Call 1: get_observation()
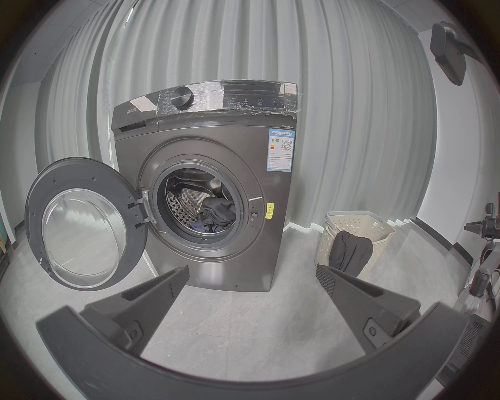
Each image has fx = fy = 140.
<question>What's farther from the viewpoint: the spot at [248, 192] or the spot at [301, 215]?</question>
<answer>My answer is the spot at [301, 215].</answer>
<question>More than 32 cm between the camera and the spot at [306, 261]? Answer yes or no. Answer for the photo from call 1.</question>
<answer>Yes.</answer>
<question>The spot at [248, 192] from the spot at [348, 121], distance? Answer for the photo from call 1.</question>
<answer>95.0 cm</answer>
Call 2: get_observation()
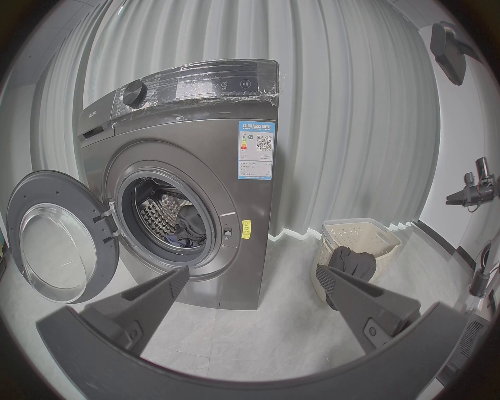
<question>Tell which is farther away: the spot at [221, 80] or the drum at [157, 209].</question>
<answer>The drum at [157, 209].</answer>
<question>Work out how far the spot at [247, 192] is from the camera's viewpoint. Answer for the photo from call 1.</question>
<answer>Approximately 39.6 cm.</answer>
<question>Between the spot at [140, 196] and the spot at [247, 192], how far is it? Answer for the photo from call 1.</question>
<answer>Straight line: 38.8 cm.</answer>
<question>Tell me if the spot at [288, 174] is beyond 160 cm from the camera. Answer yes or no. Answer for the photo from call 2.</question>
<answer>No.</answer>
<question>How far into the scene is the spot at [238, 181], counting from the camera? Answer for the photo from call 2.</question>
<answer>Roughly 26.9 cm.</answer>
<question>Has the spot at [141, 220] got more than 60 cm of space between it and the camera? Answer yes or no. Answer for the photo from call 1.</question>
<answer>No.</answer>
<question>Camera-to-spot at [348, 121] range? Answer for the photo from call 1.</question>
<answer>I'd estimate 74.6 cm.</answer>
